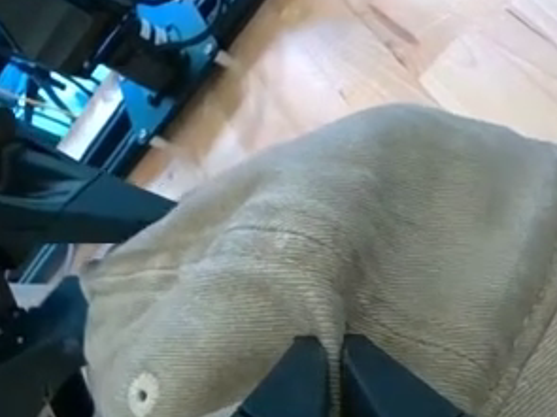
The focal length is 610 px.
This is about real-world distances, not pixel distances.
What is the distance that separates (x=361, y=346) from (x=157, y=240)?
0.075 metres

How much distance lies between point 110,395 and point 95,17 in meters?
0.451

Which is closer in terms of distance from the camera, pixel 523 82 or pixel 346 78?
pixel 523 82

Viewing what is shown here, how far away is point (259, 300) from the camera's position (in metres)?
0.118

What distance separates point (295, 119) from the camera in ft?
1.619

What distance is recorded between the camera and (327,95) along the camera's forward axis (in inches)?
18.80

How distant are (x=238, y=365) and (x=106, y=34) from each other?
47.8 centimetres

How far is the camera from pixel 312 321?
0.114m

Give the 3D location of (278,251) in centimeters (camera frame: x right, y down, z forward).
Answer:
(0.0, 0.9, 12.3)

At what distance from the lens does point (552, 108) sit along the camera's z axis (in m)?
0.342

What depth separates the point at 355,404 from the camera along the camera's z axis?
8.3 cm

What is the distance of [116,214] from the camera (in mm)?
173

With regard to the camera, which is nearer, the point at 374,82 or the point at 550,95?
the point at 550,95

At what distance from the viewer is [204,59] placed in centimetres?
58.3

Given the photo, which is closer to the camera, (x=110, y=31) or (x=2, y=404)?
(x=2, y=404)

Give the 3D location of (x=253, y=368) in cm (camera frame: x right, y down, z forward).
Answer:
(-0.5, 3.1, 11.5)

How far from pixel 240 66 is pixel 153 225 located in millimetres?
432
